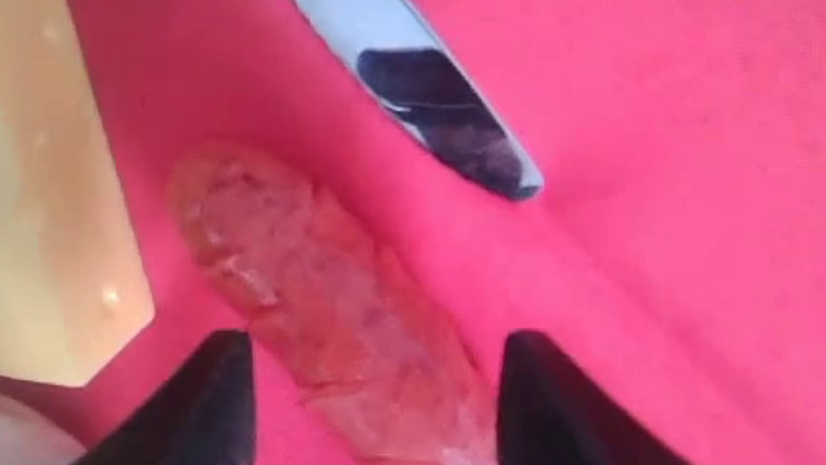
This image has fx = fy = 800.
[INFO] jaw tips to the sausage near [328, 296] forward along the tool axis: 17 mm.
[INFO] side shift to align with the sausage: 7 mm left.
